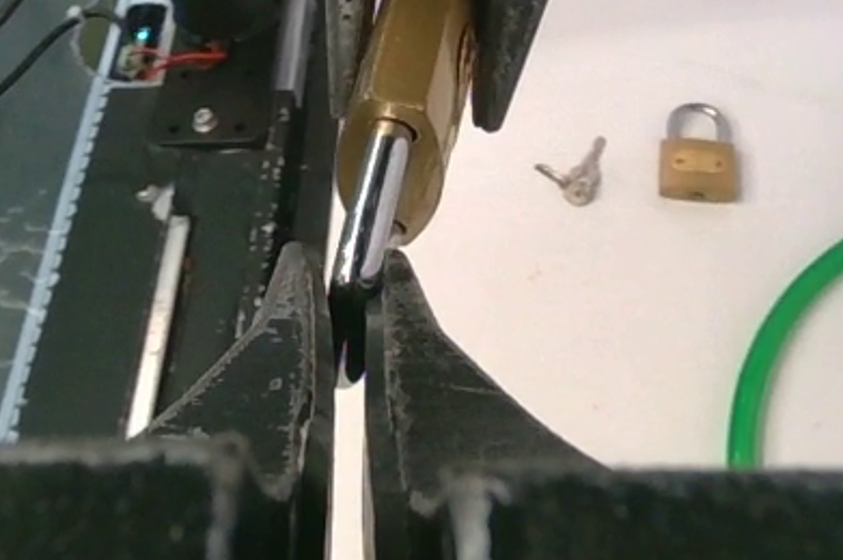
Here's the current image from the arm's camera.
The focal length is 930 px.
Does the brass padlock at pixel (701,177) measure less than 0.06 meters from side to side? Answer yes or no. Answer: yes
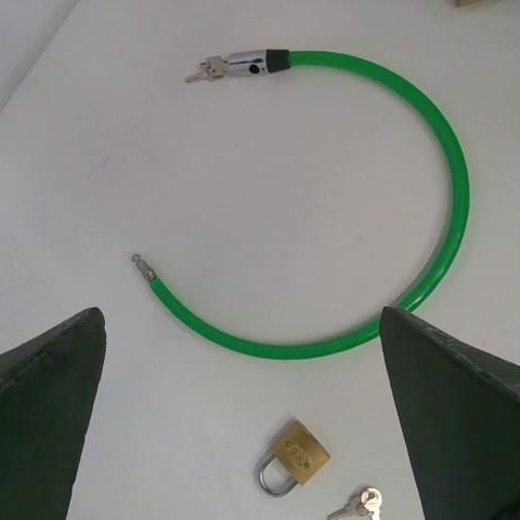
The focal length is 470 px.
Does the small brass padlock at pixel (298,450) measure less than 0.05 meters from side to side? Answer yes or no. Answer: yes
